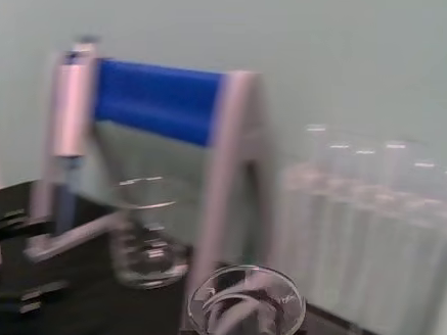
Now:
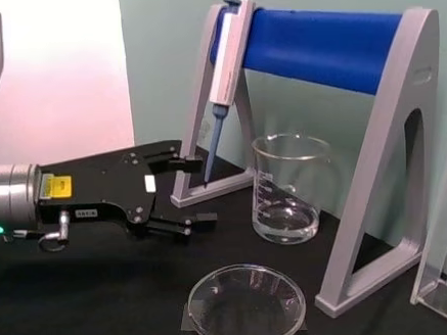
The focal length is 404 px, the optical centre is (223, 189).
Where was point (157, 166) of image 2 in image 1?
[0, 233]
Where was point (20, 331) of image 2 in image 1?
out of view
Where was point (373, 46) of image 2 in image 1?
[208, 104]
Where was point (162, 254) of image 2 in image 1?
[16, 321]
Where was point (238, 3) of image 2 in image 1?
[80, 54]
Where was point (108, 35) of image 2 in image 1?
out of view
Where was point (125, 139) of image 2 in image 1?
out of view
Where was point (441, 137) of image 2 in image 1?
[282, 178]
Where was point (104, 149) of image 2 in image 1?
out of view
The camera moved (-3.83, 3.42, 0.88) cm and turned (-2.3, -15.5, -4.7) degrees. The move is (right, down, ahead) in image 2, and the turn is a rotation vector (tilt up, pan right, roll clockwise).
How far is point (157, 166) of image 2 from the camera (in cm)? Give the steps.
Match in image 1: (0, 233)
Lens distortion: small
Without the rotation = (0, 233) rotated by (2.3, 15.5, 4.7) degrees = (125, 201)
Disparity in y = 201 - 166 = 35 px
Pixels from centre = 201 - 189 = 12 px
Depth = (focal length * move down - pixels from centre * move ahead) / disparity = (404 * 3.42 - 12 * 0.88) / 35 = (1381.68 - 10.56) / 35 = 1371.12 / 35 = 39.2 cm
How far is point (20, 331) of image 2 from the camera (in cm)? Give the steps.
Match in image 1: out of view, so can't triangulate
Depth ~ 36.9 cm
